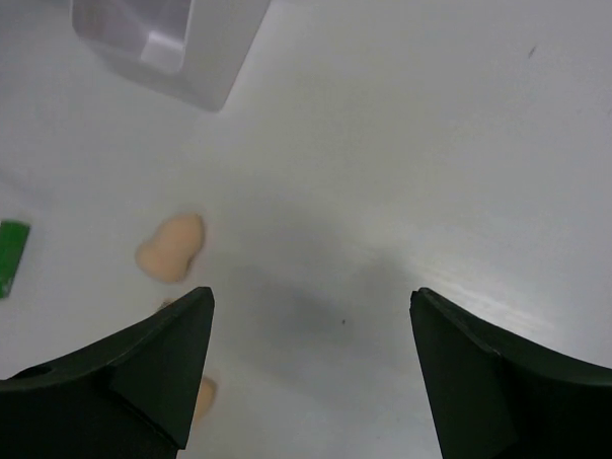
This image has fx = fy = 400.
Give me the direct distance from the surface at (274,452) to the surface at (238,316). approx 10.5 cm
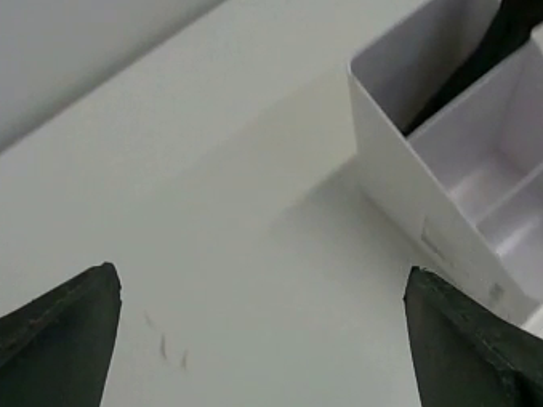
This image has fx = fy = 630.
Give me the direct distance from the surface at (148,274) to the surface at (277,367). approx 11.2 cm
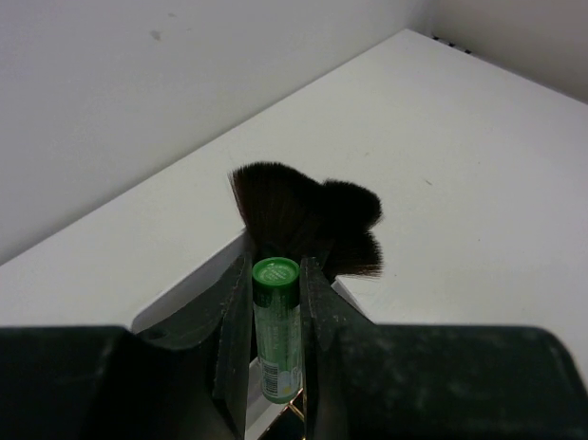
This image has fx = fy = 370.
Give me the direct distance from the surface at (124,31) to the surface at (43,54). approx 6.3 cm
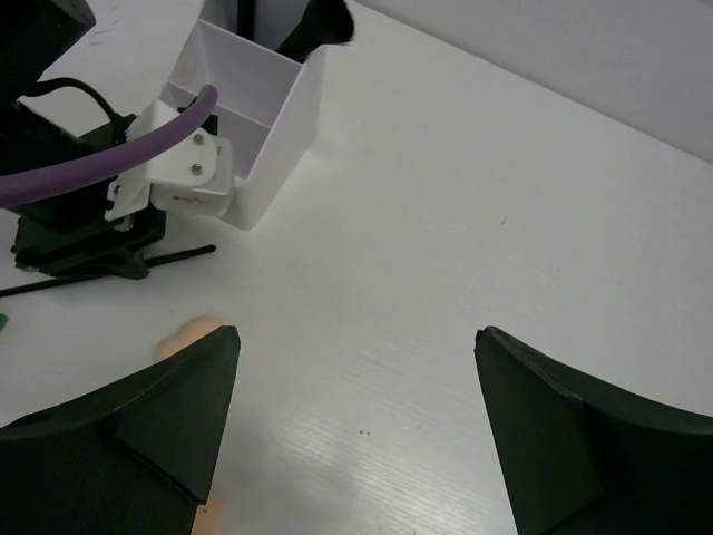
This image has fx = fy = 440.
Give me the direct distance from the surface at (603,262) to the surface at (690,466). approx 44.0 cm
